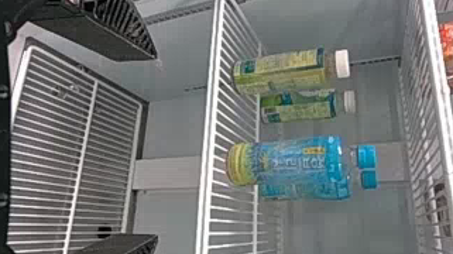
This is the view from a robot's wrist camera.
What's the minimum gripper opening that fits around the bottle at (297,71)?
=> Somewhere near 2.3in.
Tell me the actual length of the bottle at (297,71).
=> It's 6.9in long.
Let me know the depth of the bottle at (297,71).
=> It's roughly 17.8in from the lens.
